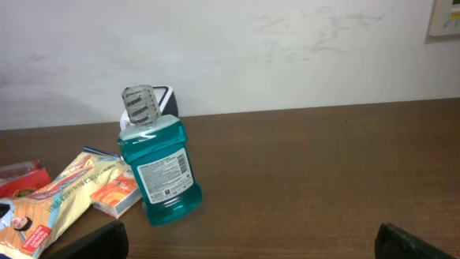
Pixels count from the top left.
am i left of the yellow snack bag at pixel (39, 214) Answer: no
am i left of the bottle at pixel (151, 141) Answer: no
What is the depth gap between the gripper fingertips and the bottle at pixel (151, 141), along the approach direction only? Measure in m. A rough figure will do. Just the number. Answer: 0.18
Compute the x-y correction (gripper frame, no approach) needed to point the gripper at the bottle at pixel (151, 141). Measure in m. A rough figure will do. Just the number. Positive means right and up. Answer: (-0.11, -0.05)
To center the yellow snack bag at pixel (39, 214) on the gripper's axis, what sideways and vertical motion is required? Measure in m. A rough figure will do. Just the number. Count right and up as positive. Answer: (-0.26, -0.14)
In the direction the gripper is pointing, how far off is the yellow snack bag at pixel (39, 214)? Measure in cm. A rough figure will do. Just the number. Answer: 17
